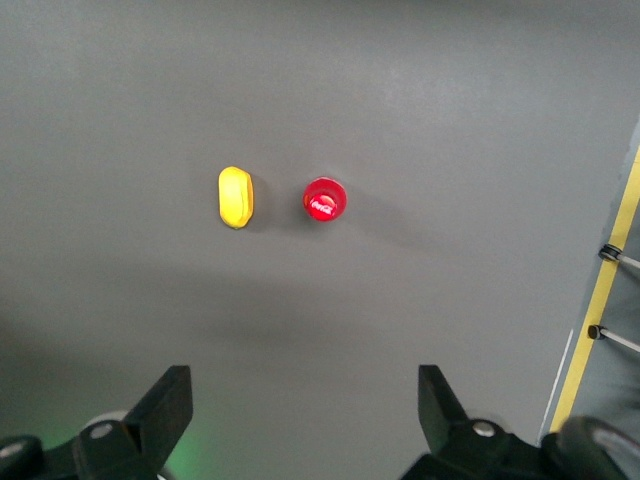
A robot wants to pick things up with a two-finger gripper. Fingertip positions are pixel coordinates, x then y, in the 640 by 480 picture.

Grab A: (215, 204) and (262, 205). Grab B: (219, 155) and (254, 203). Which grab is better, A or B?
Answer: A

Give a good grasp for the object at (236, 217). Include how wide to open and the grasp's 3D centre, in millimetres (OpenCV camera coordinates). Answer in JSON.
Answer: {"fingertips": [[217, 197], [259, 196]], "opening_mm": 59, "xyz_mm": [-120, -60, 535]}

